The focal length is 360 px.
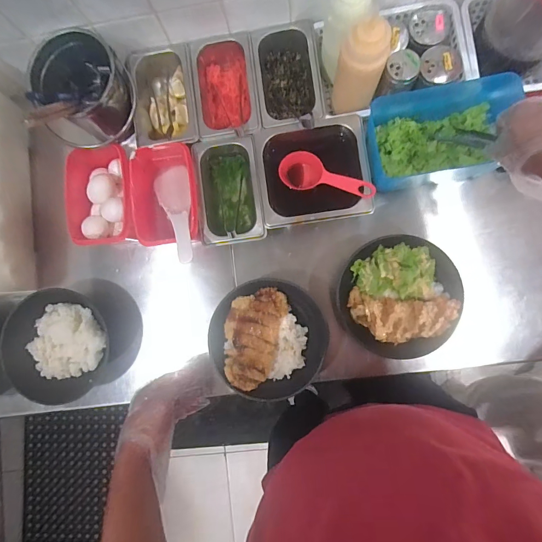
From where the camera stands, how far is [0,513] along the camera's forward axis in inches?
52.04

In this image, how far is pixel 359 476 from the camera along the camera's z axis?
1.013 feet

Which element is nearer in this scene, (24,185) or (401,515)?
(401,515)

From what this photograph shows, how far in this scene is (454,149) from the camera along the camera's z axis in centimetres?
57.1

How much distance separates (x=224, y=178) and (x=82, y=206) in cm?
24.1

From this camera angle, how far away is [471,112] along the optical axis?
57.9 centimetres

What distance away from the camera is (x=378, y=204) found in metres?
0.611

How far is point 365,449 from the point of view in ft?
1.107

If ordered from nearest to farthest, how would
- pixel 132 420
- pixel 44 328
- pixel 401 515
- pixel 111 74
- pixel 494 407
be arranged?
pixel 401 515, pixel 132 420, pixel 111 74, pixel 44 328, pixel 494 407

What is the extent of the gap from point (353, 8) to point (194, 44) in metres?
0.269

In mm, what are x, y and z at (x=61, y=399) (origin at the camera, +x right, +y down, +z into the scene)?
(-366, 225, 625)

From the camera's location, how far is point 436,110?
58.0 cm

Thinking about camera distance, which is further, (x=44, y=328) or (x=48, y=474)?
(x=48, y=474)

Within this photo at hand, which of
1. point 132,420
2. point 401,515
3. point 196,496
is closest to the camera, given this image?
point 401,515

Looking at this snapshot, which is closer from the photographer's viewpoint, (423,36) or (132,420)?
(132,420)

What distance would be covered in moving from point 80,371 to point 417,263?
58.3 cm

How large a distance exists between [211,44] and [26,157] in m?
0.393

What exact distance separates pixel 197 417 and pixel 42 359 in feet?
2.784

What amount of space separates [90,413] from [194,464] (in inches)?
19.89

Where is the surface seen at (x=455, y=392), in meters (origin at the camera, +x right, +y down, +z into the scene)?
(0.611, 0.401, 1.183)

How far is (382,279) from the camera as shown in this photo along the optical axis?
0.544 metres

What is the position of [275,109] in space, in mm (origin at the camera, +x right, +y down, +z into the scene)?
(8, -284, 629)

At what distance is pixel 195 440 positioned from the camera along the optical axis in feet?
4.341
